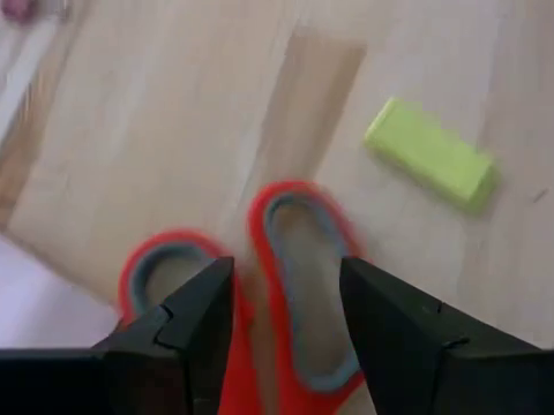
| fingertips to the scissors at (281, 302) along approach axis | 0.8 centimetres. |
